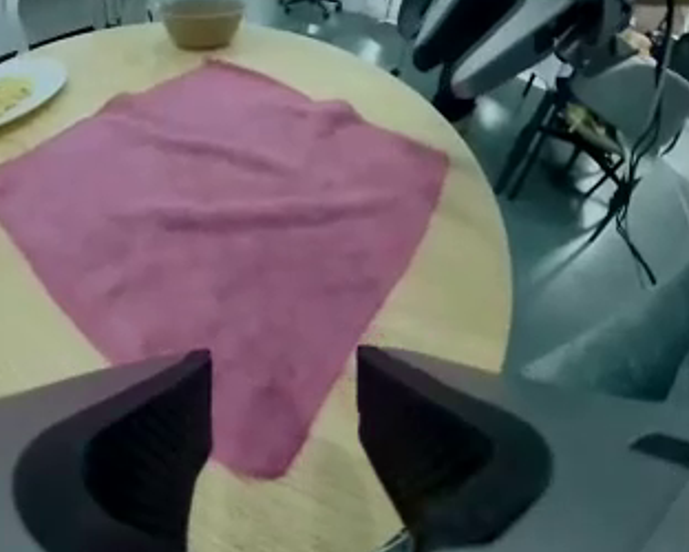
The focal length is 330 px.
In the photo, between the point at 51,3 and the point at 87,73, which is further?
the point at 51,3

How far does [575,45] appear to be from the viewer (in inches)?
7.07

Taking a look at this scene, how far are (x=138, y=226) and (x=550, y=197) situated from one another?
1799 mm

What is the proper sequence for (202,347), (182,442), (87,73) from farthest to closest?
(87,73) → (202,347) → (182,442)

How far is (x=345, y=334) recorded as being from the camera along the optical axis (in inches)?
7.03

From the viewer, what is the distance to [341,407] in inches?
6.28

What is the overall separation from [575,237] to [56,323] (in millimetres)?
1751

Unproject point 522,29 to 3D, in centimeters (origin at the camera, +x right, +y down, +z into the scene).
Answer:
(12.2, -14.7, 16.7)

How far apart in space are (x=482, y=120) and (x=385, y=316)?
217.8 centimetres

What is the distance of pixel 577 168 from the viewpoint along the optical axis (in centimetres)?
173.3

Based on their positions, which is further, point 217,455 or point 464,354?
point 464,354

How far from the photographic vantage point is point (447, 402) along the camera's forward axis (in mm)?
75

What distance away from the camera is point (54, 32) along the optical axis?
1.375 meters

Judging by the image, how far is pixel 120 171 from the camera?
0.194 meters

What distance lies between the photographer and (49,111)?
206mm

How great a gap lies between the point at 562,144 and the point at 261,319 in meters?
2.326

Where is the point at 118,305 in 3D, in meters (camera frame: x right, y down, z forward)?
(-0.115, 0.021, 0.152)

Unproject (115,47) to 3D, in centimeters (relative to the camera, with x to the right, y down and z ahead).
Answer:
(-28.1, -27.4, 28.4)

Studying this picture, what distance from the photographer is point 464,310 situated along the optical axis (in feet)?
0.669

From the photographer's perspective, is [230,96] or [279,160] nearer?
[279,160]

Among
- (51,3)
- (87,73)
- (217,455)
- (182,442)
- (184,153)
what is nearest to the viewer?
(182,442)

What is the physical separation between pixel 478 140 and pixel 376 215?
1.865m

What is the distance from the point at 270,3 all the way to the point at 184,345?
398.2 centimetres
